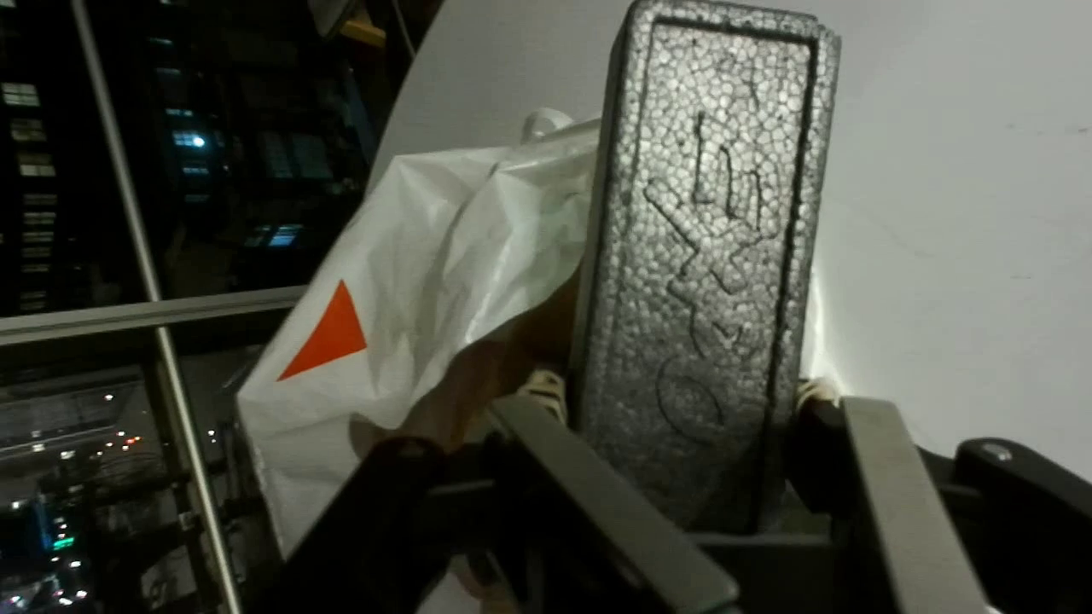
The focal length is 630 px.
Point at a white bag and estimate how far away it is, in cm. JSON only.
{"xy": [456, 250], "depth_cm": 21.0}
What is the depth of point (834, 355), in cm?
23.9
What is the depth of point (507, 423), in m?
0.120
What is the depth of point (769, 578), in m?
0.086
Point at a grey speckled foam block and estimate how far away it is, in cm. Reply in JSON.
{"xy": [718, 107], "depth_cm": 13.1}
